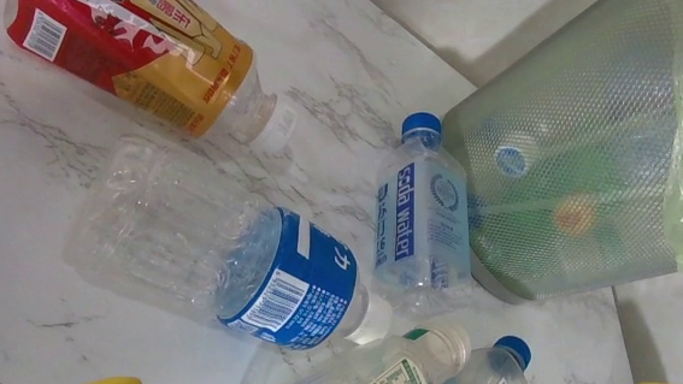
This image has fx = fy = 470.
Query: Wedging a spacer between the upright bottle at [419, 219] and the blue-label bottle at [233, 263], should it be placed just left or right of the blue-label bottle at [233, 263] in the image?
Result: right
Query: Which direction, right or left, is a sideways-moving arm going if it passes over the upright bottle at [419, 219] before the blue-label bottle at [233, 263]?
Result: left
